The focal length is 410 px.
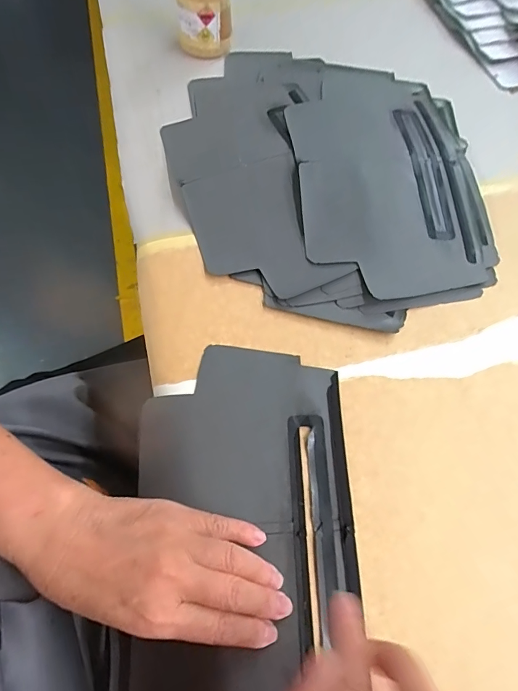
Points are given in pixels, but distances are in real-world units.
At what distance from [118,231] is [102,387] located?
976 millimetres

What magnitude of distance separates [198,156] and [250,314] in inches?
7.40

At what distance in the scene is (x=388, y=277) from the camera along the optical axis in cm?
37.6

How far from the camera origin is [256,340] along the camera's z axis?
35.9cm

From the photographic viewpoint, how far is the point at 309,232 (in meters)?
0.389

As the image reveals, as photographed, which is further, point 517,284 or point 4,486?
point 517,284

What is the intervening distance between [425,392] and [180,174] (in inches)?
12.48

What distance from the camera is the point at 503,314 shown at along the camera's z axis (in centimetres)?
37.9

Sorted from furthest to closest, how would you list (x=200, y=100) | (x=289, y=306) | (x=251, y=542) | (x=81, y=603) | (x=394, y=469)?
(x=200, y=100) → (x=289, y=306) → (x=394, y=469) → (x=251, y=542) → (x=81, y=603)

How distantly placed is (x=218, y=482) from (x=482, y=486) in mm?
203

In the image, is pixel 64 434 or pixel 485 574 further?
pixel 64 434

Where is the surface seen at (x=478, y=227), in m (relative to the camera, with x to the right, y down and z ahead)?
(0.216, -0.116, 0.402)

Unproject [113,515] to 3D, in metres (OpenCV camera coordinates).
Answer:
(-0.093, 0.108, 0.261)

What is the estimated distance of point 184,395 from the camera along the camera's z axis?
338mm

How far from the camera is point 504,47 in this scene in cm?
50.8

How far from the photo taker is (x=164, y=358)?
1.154ft

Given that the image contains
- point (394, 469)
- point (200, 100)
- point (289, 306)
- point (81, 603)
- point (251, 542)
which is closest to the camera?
point (81, 603)

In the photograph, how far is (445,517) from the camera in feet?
1.005

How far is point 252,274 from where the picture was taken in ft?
1.253

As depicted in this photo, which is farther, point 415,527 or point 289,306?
point 289,306

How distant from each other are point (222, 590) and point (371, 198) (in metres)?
0.351

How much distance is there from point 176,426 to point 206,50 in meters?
0.445

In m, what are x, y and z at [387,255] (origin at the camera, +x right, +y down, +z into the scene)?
(0.120, -0.084, 0.383)
